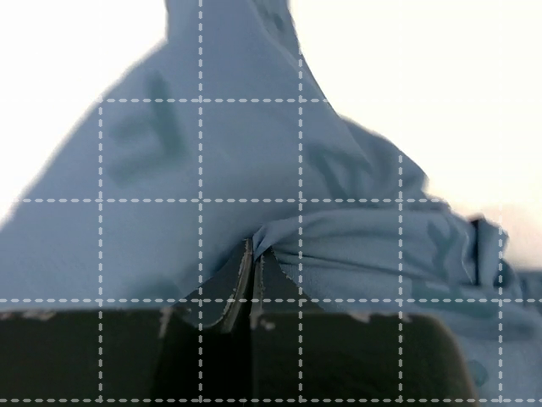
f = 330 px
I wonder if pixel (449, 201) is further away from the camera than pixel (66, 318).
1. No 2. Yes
2
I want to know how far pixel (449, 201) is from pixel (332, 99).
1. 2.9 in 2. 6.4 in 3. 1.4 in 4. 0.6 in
2
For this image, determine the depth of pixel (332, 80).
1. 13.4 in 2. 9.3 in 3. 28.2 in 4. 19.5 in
1
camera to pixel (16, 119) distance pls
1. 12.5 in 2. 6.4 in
1
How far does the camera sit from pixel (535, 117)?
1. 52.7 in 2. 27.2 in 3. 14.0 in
3
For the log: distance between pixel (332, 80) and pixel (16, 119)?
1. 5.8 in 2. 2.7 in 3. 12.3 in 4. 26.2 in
3
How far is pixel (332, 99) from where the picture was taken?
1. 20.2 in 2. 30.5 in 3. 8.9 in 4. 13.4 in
4
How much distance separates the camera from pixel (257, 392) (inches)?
1.1 in
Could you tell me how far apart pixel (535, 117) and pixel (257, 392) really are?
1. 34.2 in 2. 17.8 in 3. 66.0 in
2
